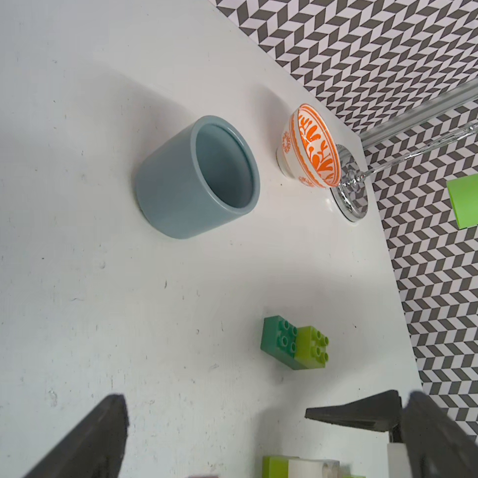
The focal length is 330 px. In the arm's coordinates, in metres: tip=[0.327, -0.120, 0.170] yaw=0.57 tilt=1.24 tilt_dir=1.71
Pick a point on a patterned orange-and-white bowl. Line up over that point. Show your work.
Patterned orange-and-white bowl: pixel (304, 158)
Where the gripper would land: (30, 417)
Offset right in the picture ≈ 0.216 m
Offset up in the picture ≈ 0.277 m
Picture right, in the arm's axes = (cos(yaw), sin(yaw)) = (cos(0.57), sin(0.57)) = (0.842, 0.540)
Picture up, in the arm's axes = (-sin(yaw), cos(yaw)) = (-0.540, 0.842)
Move = offset right × picture right + offset up × picture up = 0.216 × (0.842, 0.540) + 0.277 × (-0.540, 0.842) = (0.032, 0.350) m
Target = tip + move = (0.327, -0.120) + (0.032, 0.350) = (0.359, 0.230) m
Distance to move = √(0.032² + 0.350²) = 0.351 m
Lined up before the move (within 0.02 m)? 0.351 ≥ 0.02, so no
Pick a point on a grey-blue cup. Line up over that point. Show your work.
Grey-blue cup: pixel (198, 179)
Where the gripper would land: (30, 417)
Offset right in the picture ≈ 0.037 m
Offset up in the picture ≈ 0.134 m
Picture right, in the arm's axes = (cos(yaw), sin(yaw)) = (cos(0.57), sin(0.57)) = (0.842, 0.540)
Picture up, in the arm's axes = (-sin(yaw), cos(yaw)) = (-0.540, 0.842)
Move = offset right × picture right + offset up × picture up = 0.037 × (0.842, 0.540) + 0.134 × (-0.540, 0.842) = (-0.041, 0.133) m
Target = tip + move = (0.327, -0.120) + (-0.041, 0.133) = (0.286, 0.013) m
Distance to move = √((-0.041)² + 0.133²) = 0.139 m
Lined up before the move (within 0.02 m)? 0.139 ≥ 0.02, so no
